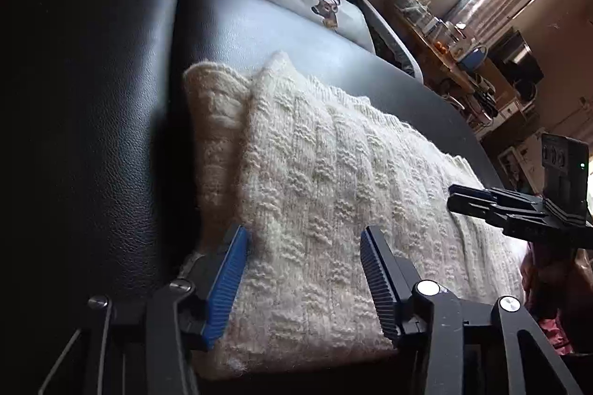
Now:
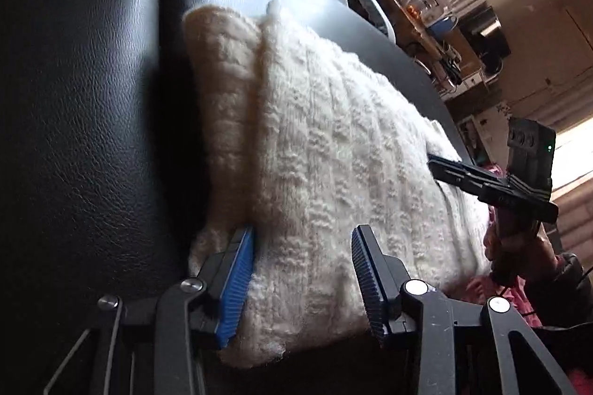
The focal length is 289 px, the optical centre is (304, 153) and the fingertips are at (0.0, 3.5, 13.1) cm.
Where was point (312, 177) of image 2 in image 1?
[285, 214]
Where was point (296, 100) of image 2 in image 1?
[278, 142]
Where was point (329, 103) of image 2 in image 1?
[313, 146]
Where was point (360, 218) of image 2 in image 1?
[340, 254]
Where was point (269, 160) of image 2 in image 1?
[250, 189]
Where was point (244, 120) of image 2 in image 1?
[228, 164]
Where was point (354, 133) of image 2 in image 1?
[339, 173]
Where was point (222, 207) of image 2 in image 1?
[206, 236]
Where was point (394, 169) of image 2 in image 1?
[388, 207]
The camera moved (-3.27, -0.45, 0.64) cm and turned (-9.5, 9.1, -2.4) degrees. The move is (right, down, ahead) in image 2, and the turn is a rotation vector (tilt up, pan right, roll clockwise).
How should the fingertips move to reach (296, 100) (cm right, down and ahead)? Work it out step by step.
In image 1: (278, 142)
Lens distortion: small
Without the rotation = (278, 142) rotated by (9.5, -9.1, 2.4) degrees = (231, 90)
Shift in x = 231 − 296 = -65 px
Pixels from centre = 231 − 304 = -73 px
Depth = (focal length × move right − pixels from centre × move ahead) ÷ shift = (289 × (-3.27) − (-73) × 0.64) ÷ (-65) = (-945.03 − (-46.72)) ÷ (-65) = -898.31 ÷ (-65) = 13.8 cm
Right of the camera = (x − centre x) × depth ÷ focal length = (296 − 304) × 13.8 ÷ 289 = -0.4 cm
Down from the camera = (y − centre y) × depth ÷ focal length = (100 − 153) × 13.8 ÷ 289 = -2.5 cm
From the fingertips = (right, down, depth) − fingertips = (-0.4, -2.5, 13.8) − (0.0, 3.5, 13.1) = (-0.4, -6.0, 0.7) cm
Between the fingers? no
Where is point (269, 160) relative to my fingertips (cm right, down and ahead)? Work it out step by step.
In image 1: (250, 189)
Lens distortion: small
Without the rotation = (250, 189) rotated by (9.5, -9.1, 2.4) degrees = (201, 138)
Shift in x = 201 − 269 = -68 px
Pixels from centre = 201 − 304 = -103 px
Depth = (focal length × move right − pixels from centre × move ahead) ÷ shift = (289 × (-3.27) − (-103) × 0.64) ÷ (-68) = (-945.03 − (-65.92)) ÷ (-68) = -879.11 ÷ (-68) = 12.9 cm
Right of the camera = (x − centre x) × depth ÷ focal length = (269 − 304) × 12.9 ÷ 289 = -1.6 cm
Down from the camera = (y − centre y) × depth ÷ focal length = (160 − 153) × 12.9 ÷ 289 = 0.3 cm
From the fingertips = (right, down, depth) − fingertips = (-1.6, 0.3, 12.9) − (0.0, 3.5, 13.1) = (-1.6, -3.2, -0.2) cm
Between the fingers? no
